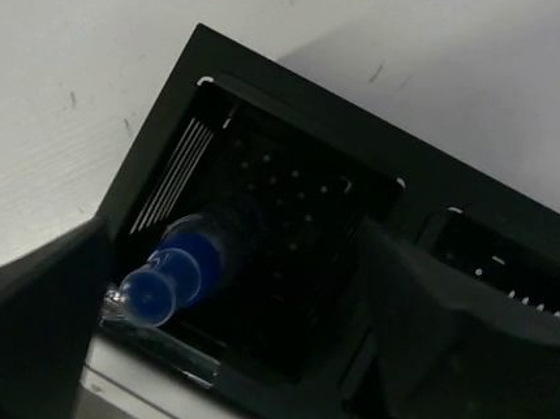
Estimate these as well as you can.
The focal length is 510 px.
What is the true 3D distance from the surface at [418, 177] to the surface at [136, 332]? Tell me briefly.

The Euclidean distance from the surface at [418, 177] to the surface at [136, 332] measures 4.2 in.

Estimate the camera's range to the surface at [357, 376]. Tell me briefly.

Seen from the camera, the surface at [357, 376] lies at a depth of 6.8 in.

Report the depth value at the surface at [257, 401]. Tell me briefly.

The surface at [257, 401] appears at a camera distance of 6.8 in.

